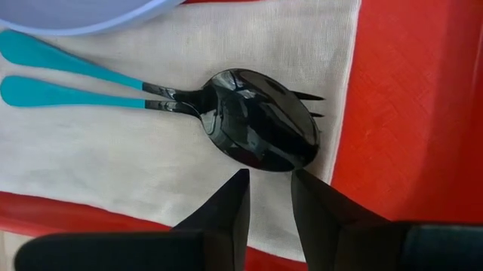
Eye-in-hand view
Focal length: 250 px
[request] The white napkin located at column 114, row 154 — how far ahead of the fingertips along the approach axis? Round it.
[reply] 3 centimetres more.
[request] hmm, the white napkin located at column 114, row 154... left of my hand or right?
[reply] Left, no doubt.
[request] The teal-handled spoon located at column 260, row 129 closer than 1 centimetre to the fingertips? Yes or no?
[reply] no
